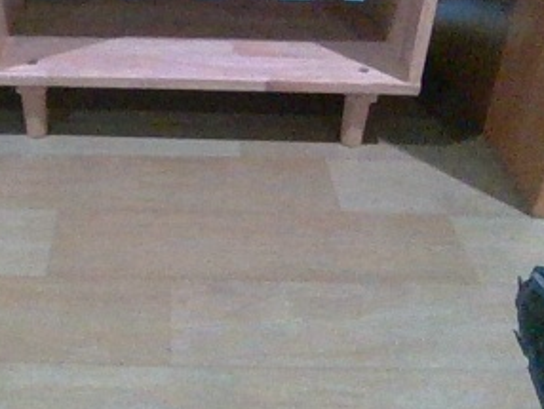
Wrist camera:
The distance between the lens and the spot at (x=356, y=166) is 107.5 cm.
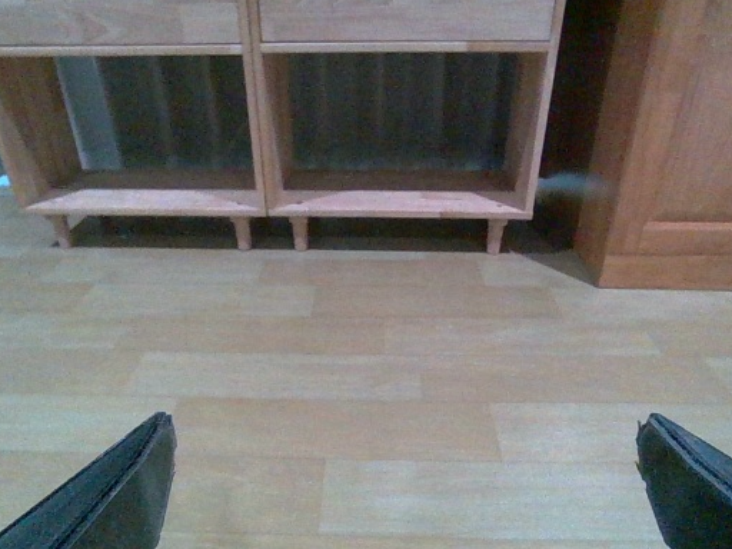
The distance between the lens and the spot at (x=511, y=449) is 80.4 cm.
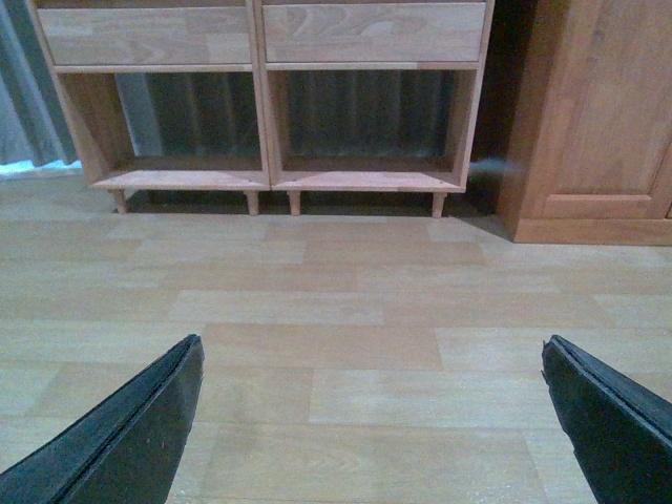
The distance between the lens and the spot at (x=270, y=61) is 111.5 cm.
